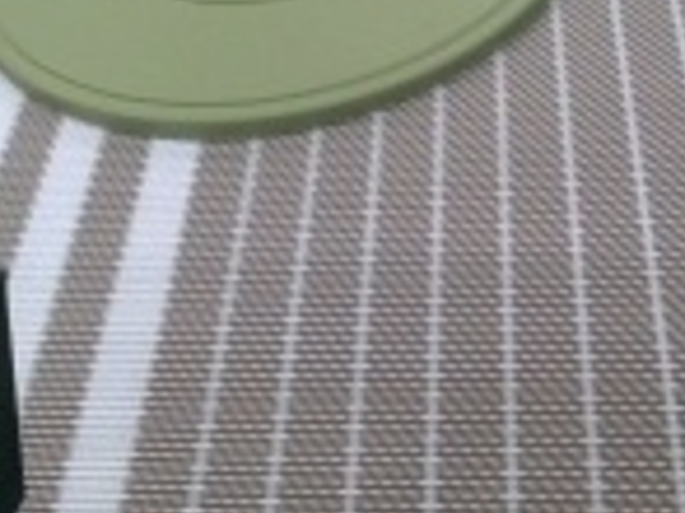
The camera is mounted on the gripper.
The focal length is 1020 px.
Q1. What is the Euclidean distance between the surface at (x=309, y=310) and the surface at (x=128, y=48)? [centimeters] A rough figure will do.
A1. 9 centimeters

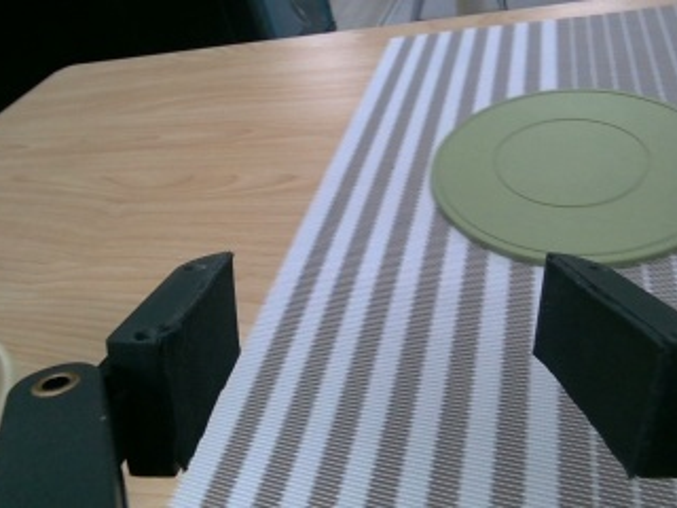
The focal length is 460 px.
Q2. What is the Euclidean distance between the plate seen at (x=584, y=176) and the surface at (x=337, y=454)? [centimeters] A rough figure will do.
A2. 20 centimeters

